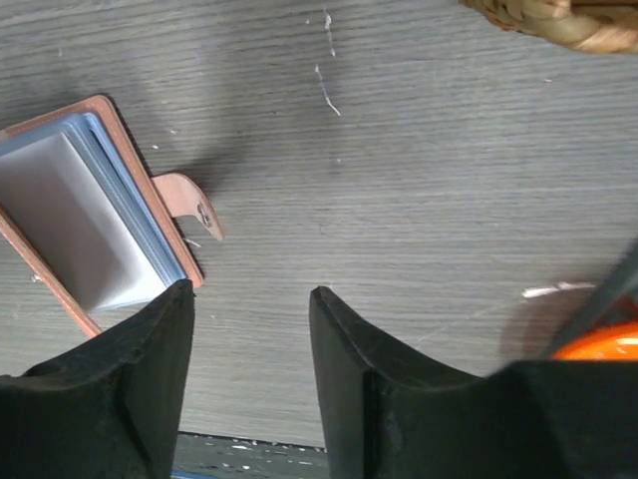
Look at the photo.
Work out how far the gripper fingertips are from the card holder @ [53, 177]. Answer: roughly 117mm
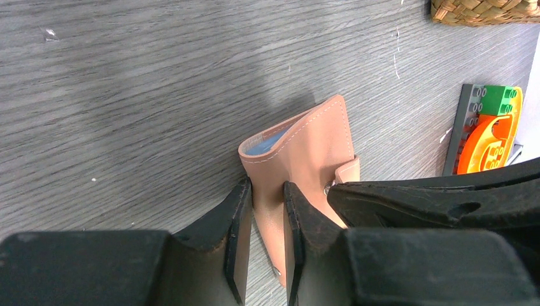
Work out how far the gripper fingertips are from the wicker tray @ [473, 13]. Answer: roughly 198mm
